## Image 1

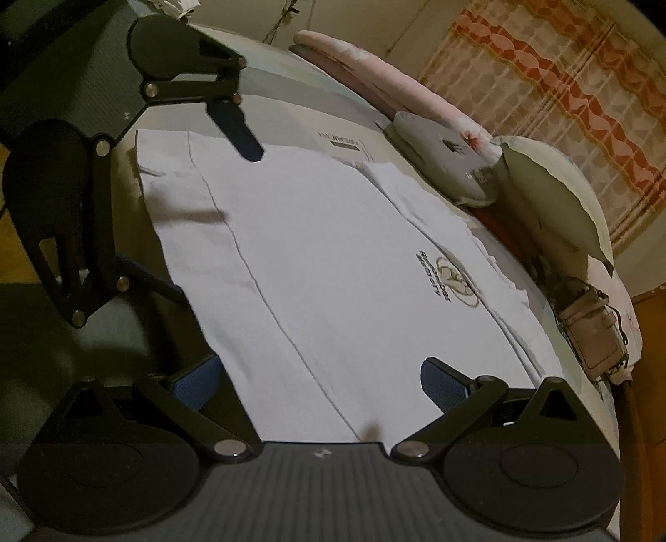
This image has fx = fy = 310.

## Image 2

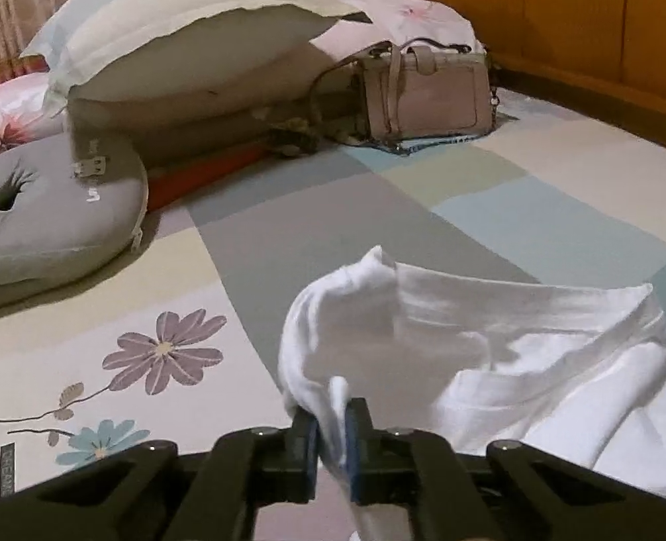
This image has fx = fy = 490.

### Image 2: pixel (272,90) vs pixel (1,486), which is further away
pixel (272,90)

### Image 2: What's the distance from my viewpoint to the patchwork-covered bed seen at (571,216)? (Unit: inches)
19.6 inches

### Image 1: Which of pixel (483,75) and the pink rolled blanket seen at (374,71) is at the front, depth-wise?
the pink rolled blanket seen at (374,71)

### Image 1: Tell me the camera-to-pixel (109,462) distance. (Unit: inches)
1.7 inches

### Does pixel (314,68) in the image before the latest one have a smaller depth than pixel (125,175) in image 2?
no

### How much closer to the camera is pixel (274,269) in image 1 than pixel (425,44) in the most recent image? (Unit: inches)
19.7 inches

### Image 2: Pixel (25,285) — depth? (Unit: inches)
17.8 inches

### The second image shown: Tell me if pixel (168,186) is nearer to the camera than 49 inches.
yes

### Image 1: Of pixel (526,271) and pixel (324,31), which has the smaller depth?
pixel (526,271)

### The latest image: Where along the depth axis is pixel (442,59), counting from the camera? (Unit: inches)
27.2 inches

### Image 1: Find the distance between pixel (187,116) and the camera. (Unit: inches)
11.4 inches

